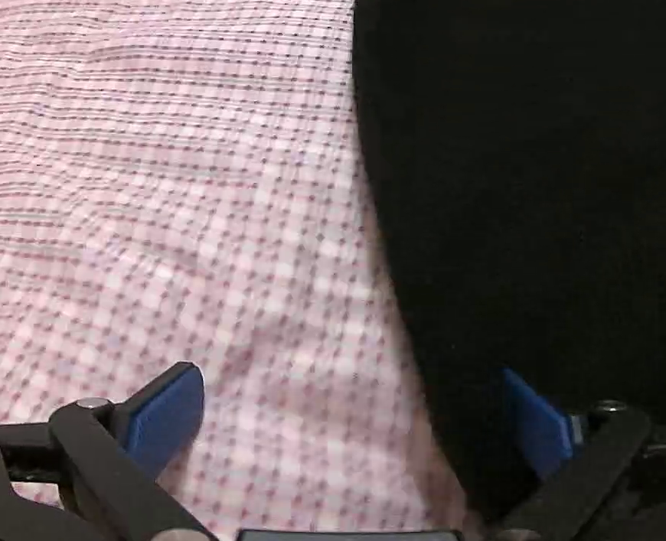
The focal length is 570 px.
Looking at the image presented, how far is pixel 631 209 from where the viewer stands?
179 mm

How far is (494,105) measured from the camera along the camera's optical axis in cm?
20.6

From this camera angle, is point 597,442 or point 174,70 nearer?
point 597,442

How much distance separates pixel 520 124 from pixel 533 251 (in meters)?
0.06

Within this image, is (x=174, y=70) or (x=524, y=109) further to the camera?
(x=174, y=70)

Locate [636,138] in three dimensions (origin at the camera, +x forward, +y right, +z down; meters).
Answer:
(0.195, 0.117, -0.050)

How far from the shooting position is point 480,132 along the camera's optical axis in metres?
0.20

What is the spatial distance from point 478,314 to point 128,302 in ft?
0.36

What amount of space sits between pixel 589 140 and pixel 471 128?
0.151 feet

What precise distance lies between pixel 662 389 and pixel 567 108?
11.4 cm

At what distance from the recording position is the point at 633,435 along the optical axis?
89 mm

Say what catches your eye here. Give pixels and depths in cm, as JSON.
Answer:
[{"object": "black buttoned garment", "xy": [621, 158], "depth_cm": 19.0}, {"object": "pink checked bedsheet", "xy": [83, 104], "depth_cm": 23.5}]

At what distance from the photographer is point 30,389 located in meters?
0.16

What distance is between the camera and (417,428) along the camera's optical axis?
0.15 meters

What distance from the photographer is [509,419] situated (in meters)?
0.14

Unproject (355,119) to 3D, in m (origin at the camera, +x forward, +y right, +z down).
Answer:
(0.207, 0.008, -0.056)

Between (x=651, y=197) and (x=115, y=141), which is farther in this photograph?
(x=115, y=141)

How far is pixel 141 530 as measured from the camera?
6.5cm
